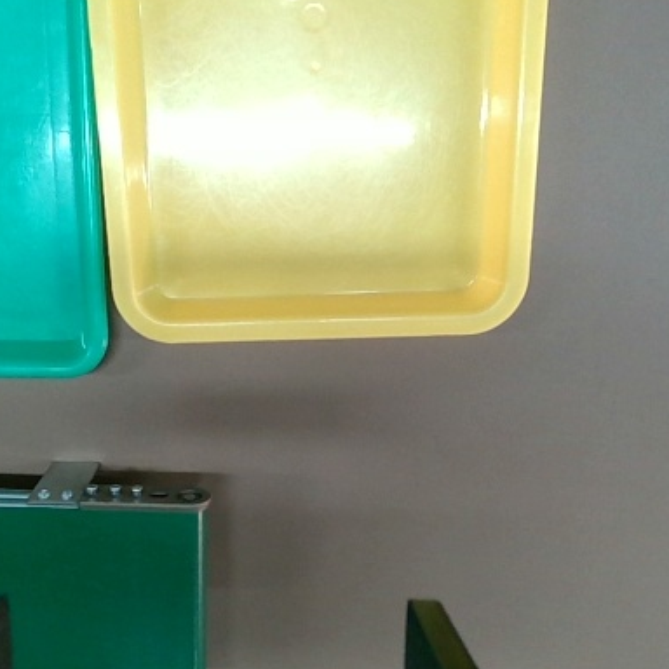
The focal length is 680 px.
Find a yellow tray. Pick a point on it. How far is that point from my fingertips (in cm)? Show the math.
Where the fingertips would meet: pixel (214, 616), depth ≈ 16.4 cm
Yellow tray: pixel (321, 114), depth ≈ 42.7 cm
Ahead = object depth - fingertip depth = 42.7 - 16.4 = 26.3 cm
Right of the fingertips ≈ 5.1 cm
Down from the fingertips ≈ -22.3 cm
Total distance = √(ahead² + right² + down²) = √(26.3² + 5.1² + (-22.3)²) = 34.9 cm
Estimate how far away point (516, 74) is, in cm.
40.0
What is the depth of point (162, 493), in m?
0.437
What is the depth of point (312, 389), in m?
0.474
